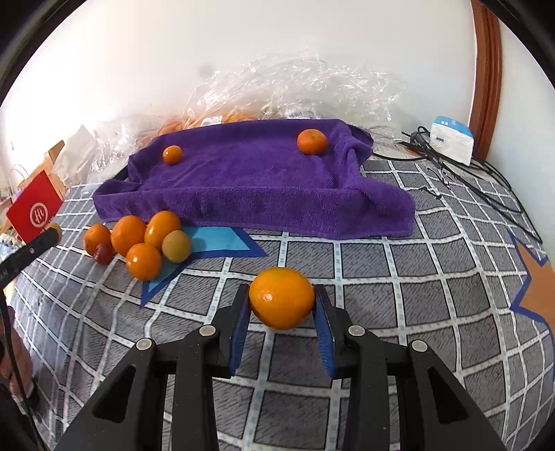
How much distance separates the camera from the spot at pixel column 307, row 274? Spell it out.
fifteen centimetres
How far is the white box at column 451, row 139 from me, looking through this camera? Spell it out.
twenty-six centimetres
i need the depth for the spot at pixel column 172, row 124
Spell it out.
thirty-nine centimetres
In terms of distance to the camera, which is greater: the spot at pixel column 186, row 340 or the spot at pixel column 105, row 206?
the spot at pixel column 105, row 206
For the spot at pixel column 225, row 96 and the spot at pixel column 198, row 256, which is farther from the camera?
the spot at pixel column 225, row 96
the depth at the spot at pixel column 457, row 293? Spell it out.
twelve centimetres
What's the 3D distance the spot at pixel column 186, row 340 to the white box at column 451, row 139? Spell it out.
forty-four centimetres
How far is the spot at pixel column 172, row 124 from the spot at pixel column 307, row 274? Spell it out.
forty-six centimetres
